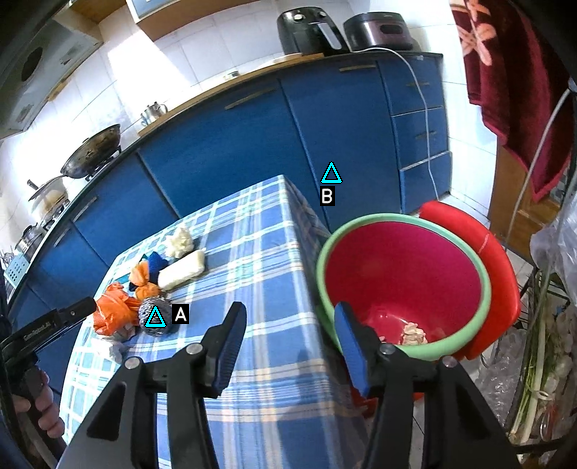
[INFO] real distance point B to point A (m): 0.700
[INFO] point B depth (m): 0.740
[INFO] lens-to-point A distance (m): 0.221
